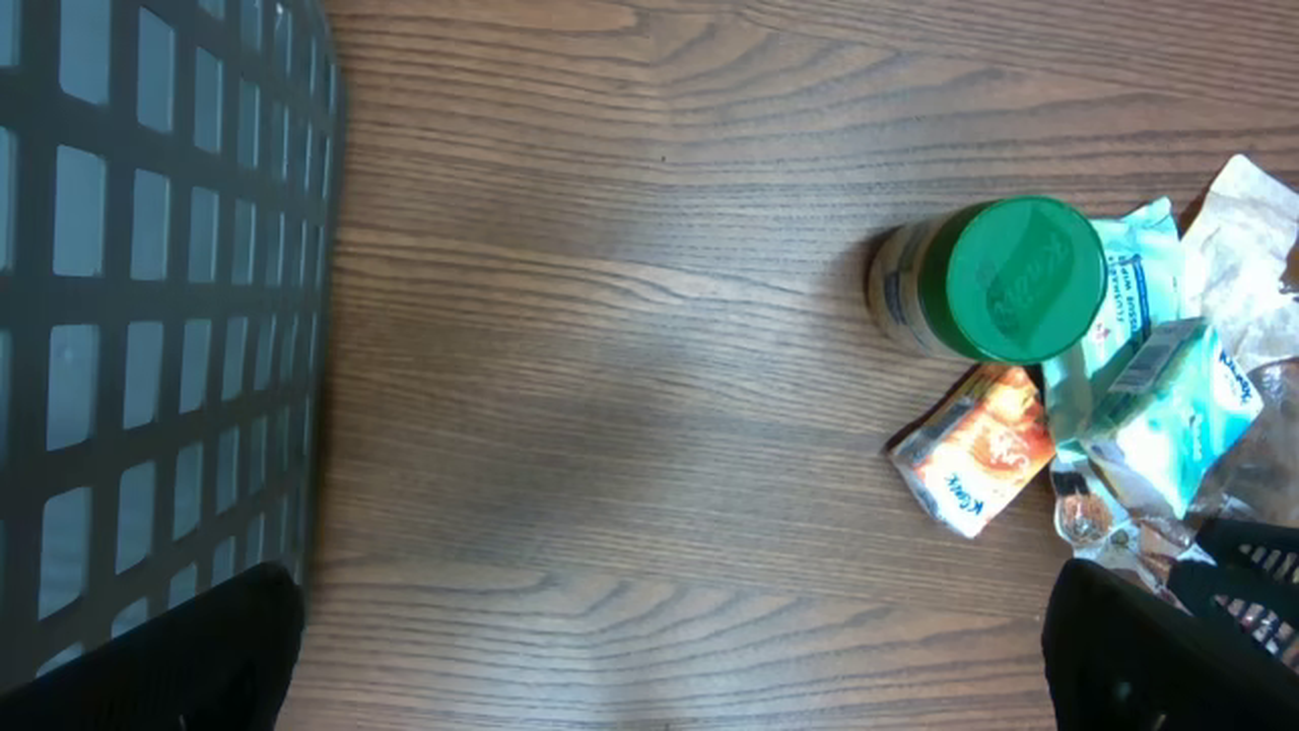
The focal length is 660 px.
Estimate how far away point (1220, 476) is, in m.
0.33
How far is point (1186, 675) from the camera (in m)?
0.07
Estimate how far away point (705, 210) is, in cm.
32.8
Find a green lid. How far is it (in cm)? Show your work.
Location: (1011, 271)
Edge pixels: (920, 280), (1105, 280)
Span in pixels = 1105 - 920 = 185 px
Actual span ≈ 6.9 cm
Distance from the camera = focal length * actual span / span in pixels = 660 * 6.9 / 185 = 24.6 cm
